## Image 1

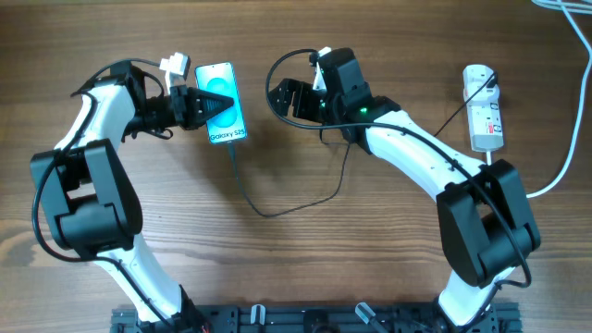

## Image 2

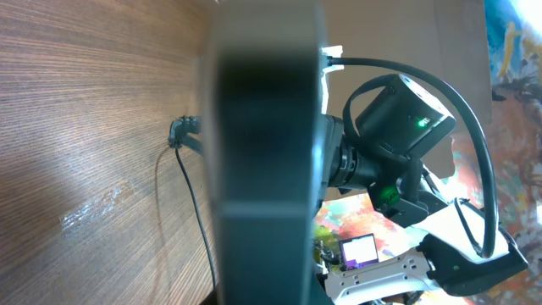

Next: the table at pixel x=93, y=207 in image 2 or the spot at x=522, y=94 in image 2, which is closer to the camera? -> The table at pixel x=93, y=207 in image 2.
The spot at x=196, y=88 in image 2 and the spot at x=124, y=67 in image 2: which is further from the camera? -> The spot at x=196, y=88 in image 2.
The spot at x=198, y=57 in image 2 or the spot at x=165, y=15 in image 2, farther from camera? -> The spot at x=198, y=57 in image 2.
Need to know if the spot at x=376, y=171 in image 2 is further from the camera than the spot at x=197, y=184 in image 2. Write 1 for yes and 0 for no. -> 0
